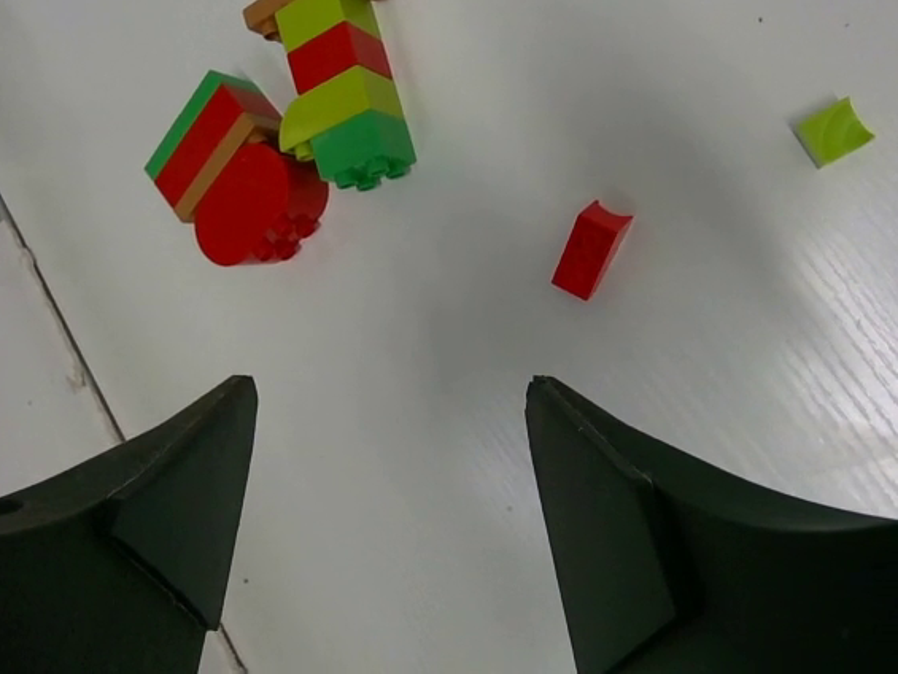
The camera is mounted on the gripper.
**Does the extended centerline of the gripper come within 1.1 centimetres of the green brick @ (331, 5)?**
no

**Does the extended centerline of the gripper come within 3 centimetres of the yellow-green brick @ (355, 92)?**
yes

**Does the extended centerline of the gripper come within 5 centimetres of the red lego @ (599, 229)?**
no

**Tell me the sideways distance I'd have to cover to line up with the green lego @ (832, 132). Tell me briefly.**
Probably 14.3 centimetres right.

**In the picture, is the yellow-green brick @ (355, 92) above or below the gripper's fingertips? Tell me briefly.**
The yellow-green brick @ (355, 92) appears above the gripper's fingertips in the picture.

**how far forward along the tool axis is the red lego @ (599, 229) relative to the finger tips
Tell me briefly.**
8.6 centimetres.

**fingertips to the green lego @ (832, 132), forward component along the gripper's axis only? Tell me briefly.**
About 8.9 centimetres along the axis.

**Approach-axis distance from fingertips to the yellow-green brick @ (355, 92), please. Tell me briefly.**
14.8 centimetres along the approach axis.

